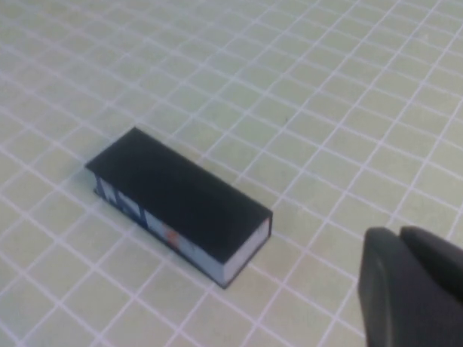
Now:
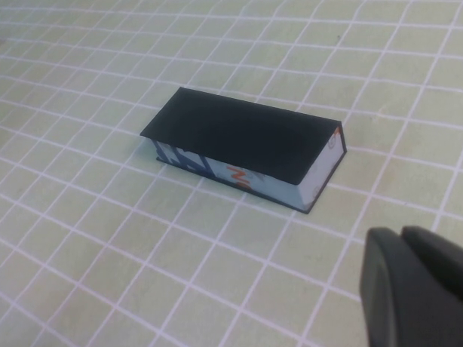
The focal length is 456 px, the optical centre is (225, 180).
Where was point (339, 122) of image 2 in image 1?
[271, 212]
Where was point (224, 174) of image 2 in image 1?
[157, 229]
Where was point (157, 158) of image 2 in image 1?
[94, 190]
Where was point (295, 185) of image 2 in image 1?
[222, 265]
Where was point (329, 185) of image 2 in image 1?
[249, 265]
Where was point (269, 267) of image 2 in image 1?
[180, 336]
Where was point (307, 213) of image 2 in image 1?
[224, 288]
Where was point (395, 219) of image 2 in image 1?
[298, 315]
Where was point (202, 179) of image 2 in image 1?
[134, 226]
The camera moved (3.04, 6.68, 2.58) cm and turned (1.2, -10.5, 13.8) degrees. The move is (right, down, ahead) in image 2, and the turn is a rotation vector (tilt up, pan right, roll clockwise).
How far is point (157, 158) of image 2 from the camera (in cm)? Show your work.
Match in image 1: (94, 190)
Lens distortion: small
Corrected for the turn = (94, 190) rotated by (-1.2, 10.5, -13.8) degrees = (187, 219)
Shift in y = 219 − 158 = 61 px
Pixels from centre = 219 − 180 = 39 px
Depth = (focal length × move down − pixels from centre × move ahead) ÷ shift = (456 × 6.68 − 39 × 2.58) ÷ 61 = (3046.08 − 100.62) ÷ 61 = 2945.46 ÷ 61 = 48.3 cm
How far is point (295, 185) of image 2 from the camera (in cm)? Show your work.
Match in image 1: (222, 265)
Lens distortion: small
Corrected for the turn = (222, 265) rotated by (-1.2, 10.5, -13.8) degrees = (328, 265)
Shift in y = 265 − 185 = 80 px
Pixels from centre = 265 − 180 = 85 px
Depth = (focal length × move down − pixels from centre × move ahead) ÷ shift = (456 × 6.68 − 85 × 2.58) ÷ 80 = (3046.08 − 219.3) ÷ 80 = 2826.78 ÷ 80 = 35.3 cm
